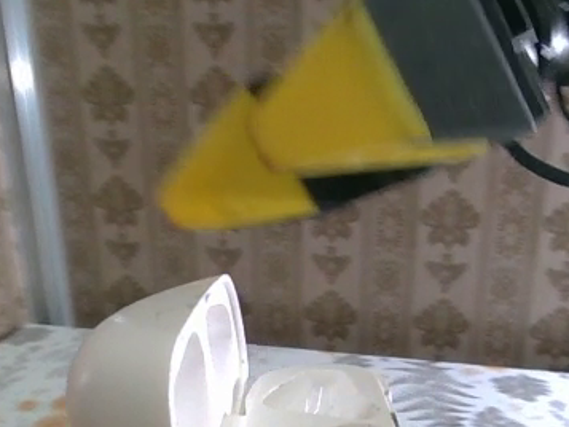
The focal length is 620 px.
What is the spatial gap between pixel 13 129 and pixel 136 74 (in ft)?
0.573

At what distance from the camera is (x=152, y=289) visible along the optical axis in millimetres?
845

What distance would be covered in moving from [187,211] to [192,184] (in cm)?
1.0

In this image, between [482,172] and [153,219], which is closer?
[482,172]

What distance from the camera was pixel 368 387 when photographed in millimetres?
81

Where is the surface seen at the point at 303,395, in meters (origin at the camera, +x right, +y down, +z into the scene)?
(0.003, 0.024, 0.080)

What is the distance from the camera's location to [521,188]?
2.285 ft

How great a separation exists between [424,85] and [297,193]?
0.354 ft

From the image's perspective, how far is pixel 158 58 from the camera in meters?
0.767

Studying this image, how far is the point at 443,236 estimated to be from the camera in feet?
2.393

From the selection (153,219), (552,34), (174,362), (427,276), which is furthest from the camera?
(153,219)

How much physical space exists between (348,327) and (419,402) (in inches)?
7.10

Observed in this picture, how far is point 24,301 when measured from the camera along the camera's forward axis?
0.854 m

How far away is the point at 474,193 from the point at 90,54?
489 mm

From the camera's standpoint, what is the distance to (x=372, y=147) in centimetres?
14.3

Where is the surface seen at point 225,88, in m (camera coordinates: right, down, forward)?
(-0.069, -0.145, 0.755)

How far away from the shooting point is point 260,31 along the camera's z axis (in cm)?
73.0

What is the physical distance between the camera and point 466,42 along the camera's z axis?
0.492 ft

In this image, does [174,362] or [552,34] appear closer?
[174,362]

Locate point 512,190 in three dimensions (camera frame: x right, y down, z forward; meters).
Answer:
(0.259, -0.026, 0.699)

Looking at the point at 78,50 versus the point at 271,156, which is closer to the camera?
the point at 271,156

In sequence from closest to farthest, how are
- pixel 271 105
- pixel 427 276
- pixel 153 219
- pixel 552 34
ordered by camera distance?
pixel 271 105, pixel 552 34, pixel 427 276, pixel 153 219
